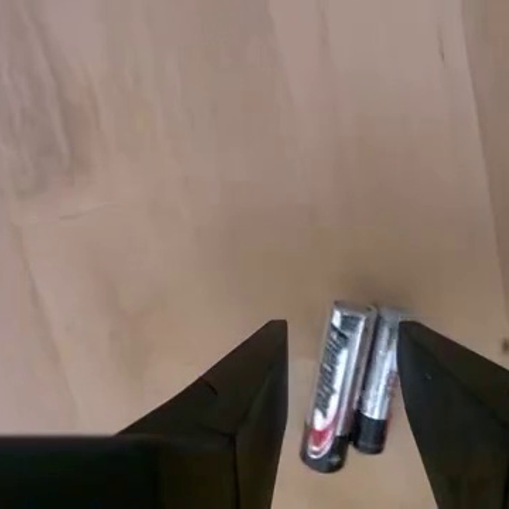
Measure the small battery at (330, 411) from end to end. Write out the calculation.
Physical span: about 4.8 cm
Opposite edges: (318, 469), (355, 305)
Apparent span = sqrt((355 - 318)^2 + (469 - 305)^2) = 168 px
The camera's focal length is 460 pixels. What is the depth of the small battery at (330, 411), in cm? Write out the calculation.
Depth = focal length * physical span / apparent span = 460 * 4.8 / 168 = 13.1 cm
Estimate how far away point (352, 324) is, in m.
0.121
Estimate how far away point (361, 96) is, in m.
0.125
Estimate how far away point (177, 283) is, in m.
0.143
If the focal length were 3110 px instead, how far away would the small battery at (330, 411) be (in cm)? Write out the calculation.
Depth = focal length * physical span / apparent span = 3110 * 4.8 / 168 = 88.9 cm
